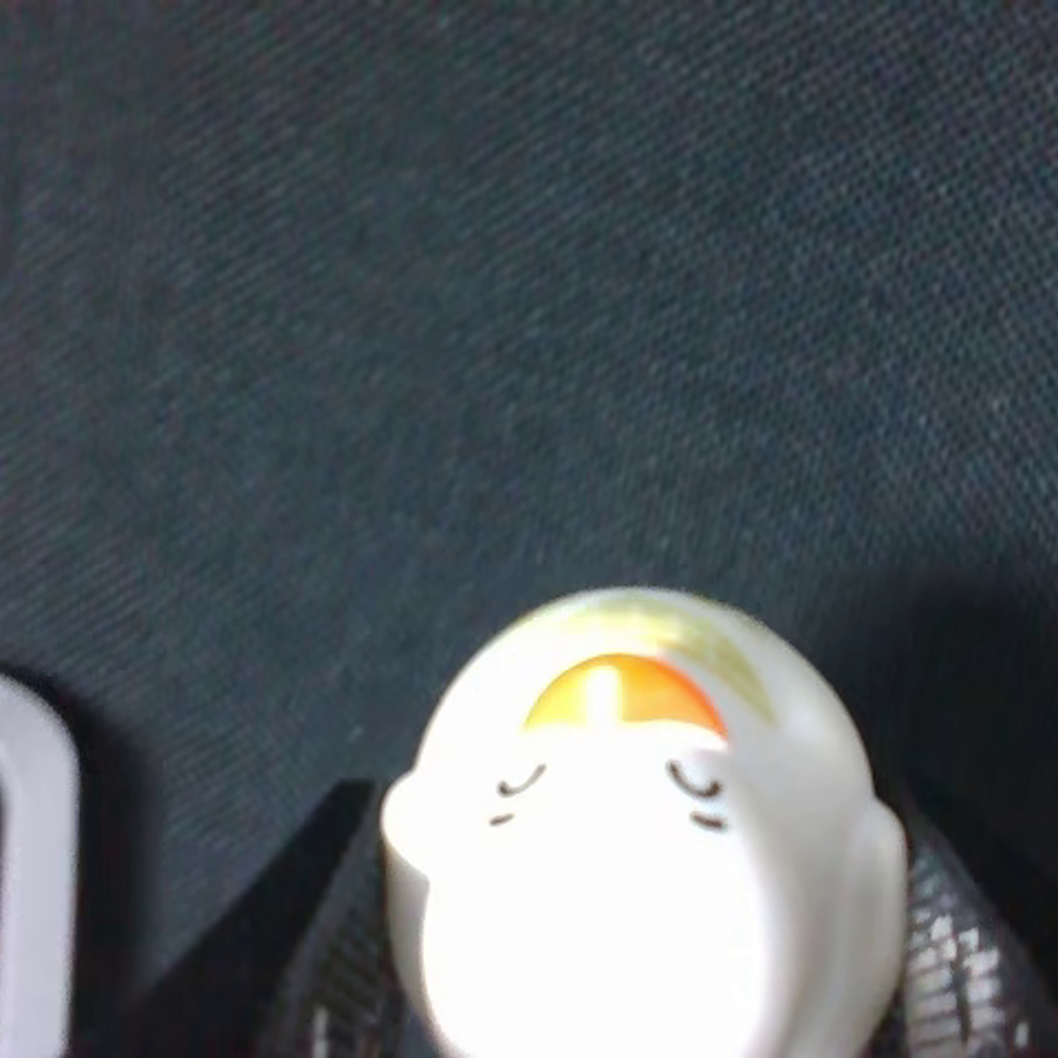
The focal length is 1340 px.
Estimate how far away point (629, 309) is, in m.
0.192
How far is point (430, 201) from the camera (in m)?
0.190
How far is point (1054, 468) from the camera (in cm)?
19.3
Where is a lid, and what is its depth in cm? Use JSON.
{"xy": [642, 847], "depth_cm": 9.1}
